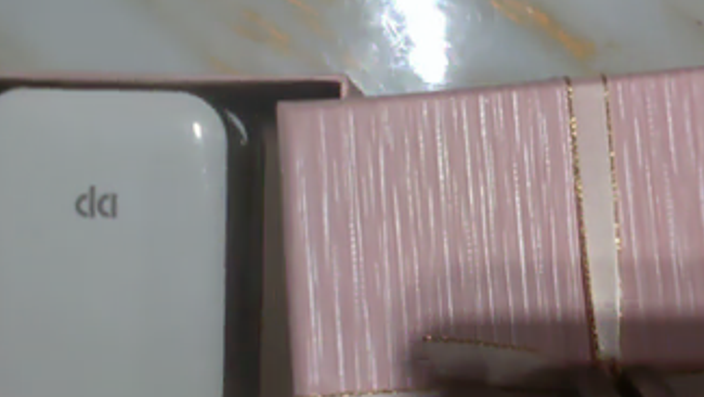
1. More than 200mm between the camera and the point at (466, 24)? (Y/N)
Y
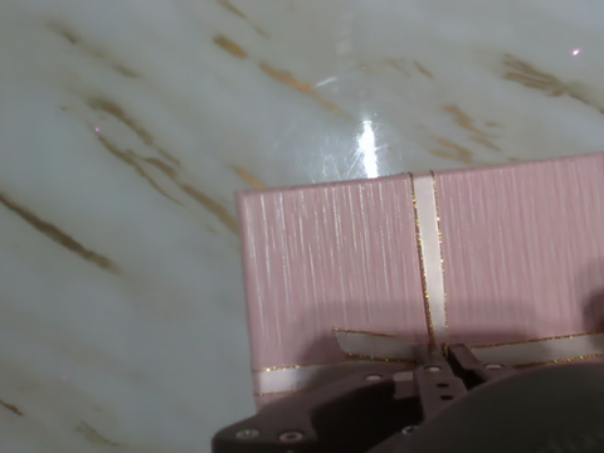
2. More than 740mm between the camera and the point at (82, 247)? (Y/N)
N
